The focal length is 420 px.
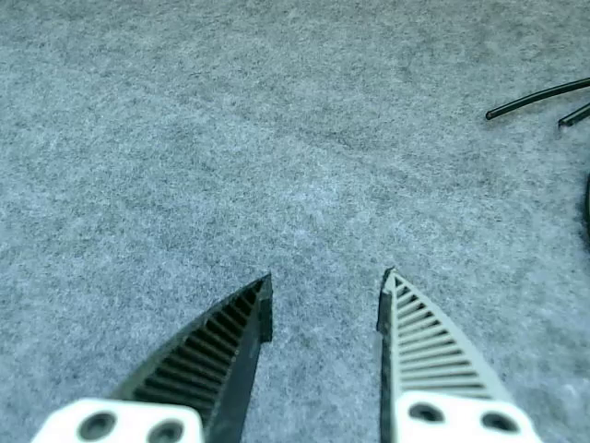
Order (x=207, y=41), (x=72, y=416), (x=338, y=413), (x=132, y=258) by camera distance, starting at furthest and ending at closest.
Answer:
(x=207, y=41)
(x=132, y=258)
(x=338, y=413)
(x=72, y=416)

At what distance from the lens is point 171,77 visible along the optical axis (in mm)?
239

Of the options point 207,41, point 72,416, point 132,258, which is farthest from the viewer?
point 207,41

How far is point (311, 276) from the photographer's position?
0.17 meters

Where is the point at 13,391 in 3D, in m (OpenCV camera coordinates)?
(-0.113, 0.067, 0.166)

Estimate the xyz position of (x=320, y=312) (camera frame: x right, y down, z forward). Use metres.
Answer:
(0.010, 0.035, 0.164)

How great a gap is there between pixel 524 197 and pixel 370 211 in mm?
63

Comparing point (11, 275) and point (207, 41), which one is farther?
point (207, 41)

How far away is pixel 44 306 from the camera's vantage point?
0.18 m

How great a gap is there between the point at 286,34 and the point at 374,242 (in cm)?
14.1

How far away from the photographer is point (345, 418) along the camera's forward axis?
0.477 ft

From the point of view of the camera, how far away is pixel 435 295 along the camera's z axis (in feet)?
0.53

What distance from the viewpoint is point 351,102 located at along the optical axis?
8.32 inches

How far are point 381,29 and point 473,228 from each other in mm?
129

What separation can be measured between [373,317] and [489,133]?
0.333ft

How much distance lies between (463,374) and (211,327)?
61 mm

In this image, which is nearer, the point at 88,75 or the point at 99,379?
the point at 99,379

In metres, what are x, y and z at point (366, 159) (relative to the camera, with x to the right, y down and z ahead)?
(0.033, -0.030, 0.194)

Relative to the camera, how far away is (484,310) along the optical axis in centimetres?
15.5

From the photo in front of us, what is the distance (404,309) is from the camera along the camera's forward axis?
0.11 metres

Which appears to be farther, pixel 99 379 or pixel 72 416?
pixel 99 379

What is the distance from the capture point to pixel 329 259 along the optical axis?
0.568 feet

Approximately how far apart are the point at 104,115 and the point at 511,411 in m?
0.23
